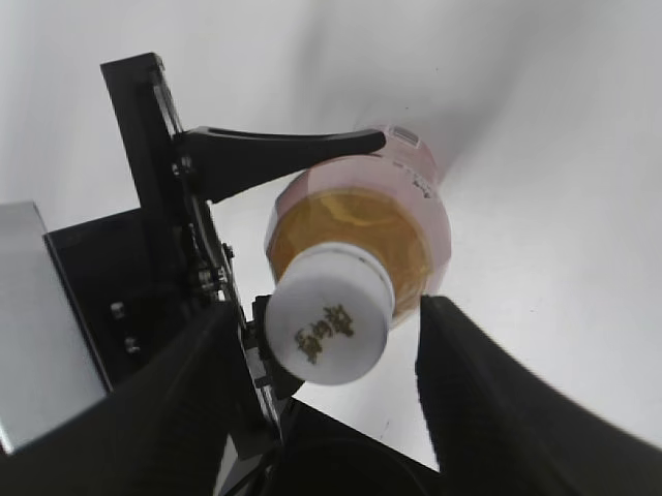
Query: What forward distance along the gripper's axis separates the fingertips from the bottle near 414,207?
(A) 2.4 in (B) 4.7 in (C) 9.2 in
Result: A
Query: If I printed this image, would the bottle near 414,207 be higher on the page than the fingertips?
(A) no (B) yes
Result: B
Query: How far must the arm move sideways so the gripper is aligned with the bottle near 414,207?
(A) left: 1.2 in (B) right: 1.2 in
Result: B
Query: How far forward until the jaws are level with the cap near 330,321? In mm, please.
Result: 8 mm
